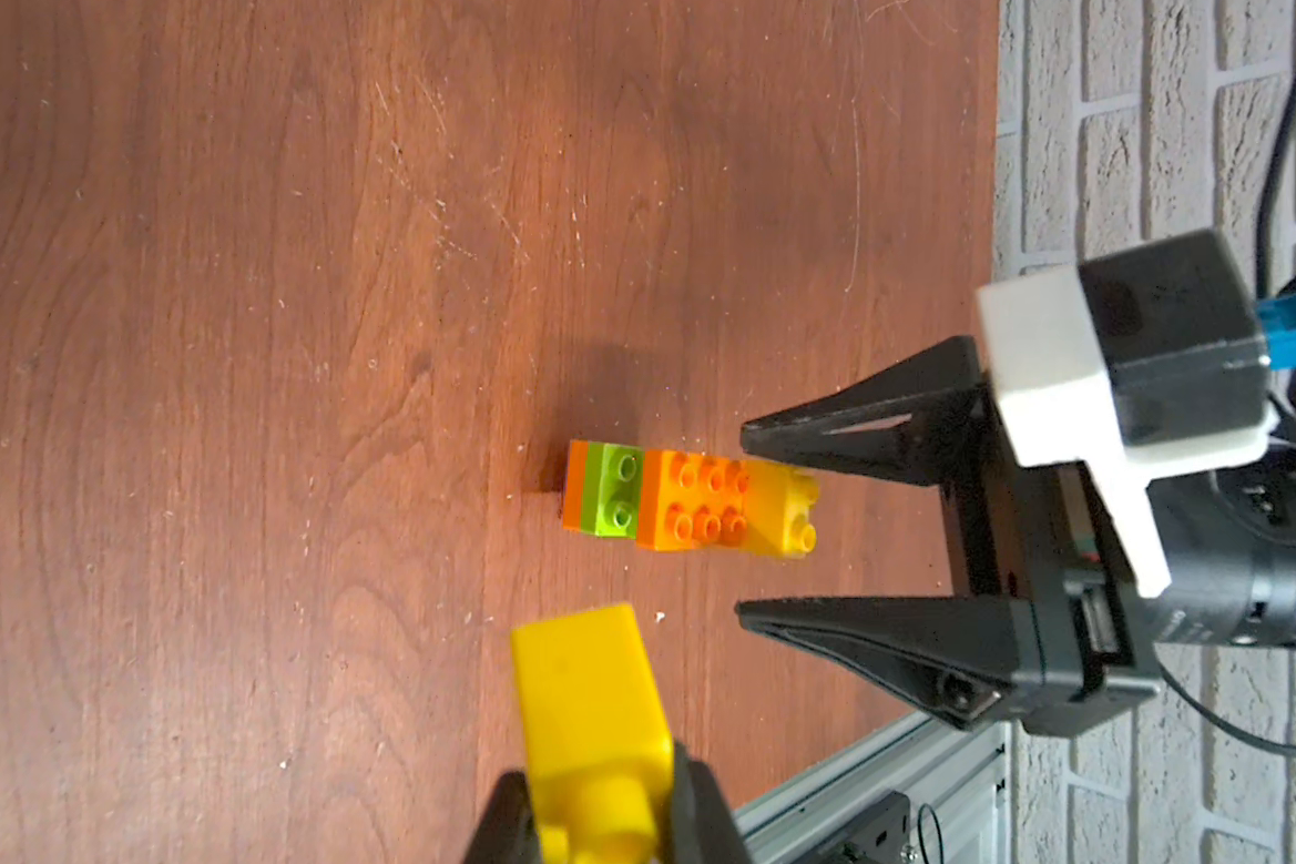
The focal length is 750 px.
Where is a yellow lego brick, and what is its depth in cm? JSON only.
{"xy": [582, 670], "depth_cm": 8.1}
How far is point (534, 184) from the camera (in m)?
0.298
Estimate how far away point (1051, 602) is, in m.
0.209
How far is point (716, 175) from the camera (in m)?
0.379
